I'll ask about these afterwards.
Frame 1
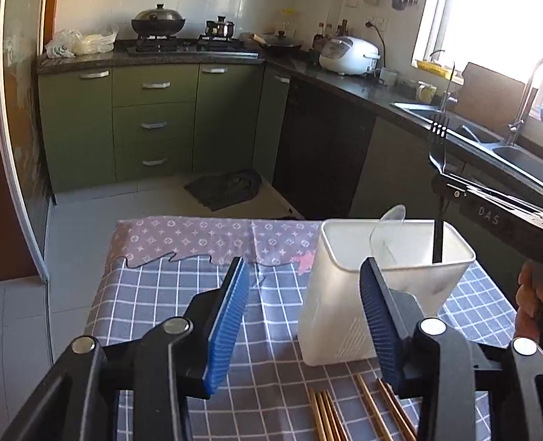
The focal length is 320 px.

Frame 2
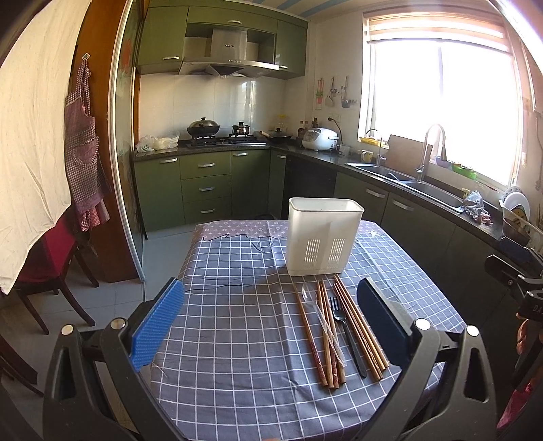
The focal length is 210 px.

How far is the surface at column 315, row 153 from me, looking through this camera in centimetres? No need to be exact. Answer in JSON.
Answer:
{"value_cm": 160}
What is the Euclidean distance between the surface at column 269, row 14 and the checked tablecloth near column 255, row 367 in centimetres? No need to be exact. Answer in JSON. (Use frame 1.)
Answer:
{"value_cm": 235}
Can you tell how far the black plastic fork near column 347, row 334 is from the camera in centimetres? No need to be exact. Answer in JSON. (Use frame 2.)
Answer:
{"value_cm": 30}
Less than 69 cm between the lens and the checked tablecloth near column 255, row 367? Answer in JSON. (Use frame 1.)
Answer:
{"value": true}
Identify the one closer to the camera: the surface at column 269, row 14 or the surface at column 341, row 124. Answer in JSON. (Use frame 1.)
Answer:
{"value": "surface at column 341, row 124"}
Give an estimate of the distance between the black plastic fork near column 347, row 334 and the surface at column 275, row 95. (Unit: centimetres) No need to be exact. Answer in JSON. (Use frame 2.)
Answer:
{"value_cm": 262}
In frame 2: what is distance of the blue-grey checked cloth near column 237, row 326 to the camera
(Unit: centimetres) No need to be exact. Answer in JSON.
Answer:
{"value_cm": 32}
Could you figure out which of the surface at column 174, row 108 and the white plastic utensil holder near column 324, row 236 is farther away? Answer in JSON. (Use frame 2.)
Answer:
{"value": "surface at column 174, row 108"}
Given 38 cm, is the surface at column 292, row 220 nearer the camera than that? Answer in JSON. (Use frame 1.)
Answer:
{"value": false}
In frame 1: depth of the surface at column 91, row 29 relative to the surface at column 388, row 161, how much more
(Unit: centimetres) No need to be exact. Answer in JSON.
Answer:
{"value_cm": 38}
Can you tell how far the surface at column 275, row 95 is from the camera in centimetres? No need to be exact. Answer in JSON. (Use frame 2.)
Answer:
{"value_cm": 224}
